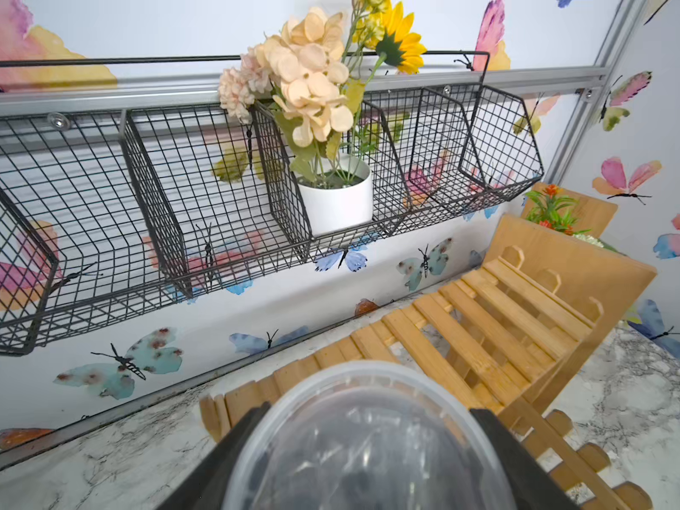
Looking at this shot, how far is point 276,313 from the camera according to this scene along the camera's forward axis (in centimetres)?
52.1

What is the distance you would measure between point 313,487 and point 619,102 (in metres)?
0.822

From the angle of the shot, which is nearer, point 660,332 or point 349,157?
point 349,157

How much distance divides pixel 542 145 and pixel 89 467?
95.3cm

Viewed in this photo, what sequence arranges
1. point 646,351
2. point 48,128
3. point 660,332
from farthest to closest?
point 660,332 > point 646,351 > point 48,128

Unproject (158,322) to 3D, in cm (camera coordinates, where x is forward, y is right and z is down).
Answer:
(43.7, -25.8, 9.2)

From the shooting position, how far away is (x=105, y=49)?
0.884 ft

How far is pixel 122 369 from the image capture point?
0.451 metres

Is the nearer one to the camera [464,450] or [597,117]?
[464,450]

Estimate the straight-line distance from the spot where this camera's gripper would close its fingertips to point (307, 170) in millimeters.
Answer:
217

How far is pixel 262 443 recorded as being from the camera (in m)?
0.067

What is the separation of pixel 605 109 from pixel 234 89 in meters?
0.737

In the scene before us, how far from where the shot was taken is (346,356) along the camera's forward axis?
206mm

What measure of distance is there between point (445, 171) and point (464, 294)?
11.74 inches

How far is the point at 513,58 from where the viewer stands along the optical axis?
0.445m

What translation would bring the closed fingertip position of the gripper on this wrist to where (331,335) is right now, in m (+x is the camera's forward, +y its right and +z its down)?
(0.464, -0.023, 0.094)

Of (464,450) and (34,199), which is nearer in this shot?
(464,450)

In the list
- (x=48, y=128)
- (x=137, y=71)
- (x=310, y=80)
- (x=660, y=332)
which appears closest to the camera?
(x=310, y=80)

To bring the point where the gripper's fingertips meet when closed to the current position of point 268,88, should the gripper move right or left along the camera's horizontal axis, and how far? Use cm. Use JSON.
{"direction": "left", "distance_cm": 7.0}

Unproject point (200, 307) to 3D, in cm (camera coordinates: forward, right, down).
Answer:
(45.4, -20.7, 7.5)

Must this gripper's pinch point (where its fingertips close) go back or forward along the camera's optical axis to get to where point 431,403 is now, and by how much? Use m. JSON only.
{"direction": "back", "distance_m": 0.024}

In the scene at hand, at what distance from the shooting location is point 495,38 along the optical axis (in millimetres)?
414

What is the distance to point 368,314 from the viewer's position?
0.593m

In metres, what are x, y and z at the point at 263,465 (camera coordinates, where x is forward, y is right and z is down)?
(0.066, -0.017, 0.045)

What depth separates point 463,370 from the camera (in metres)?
0.204

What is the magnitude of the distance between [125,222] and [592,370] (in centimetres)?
75.4

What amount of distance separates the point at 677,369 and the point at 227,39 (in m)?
0.875
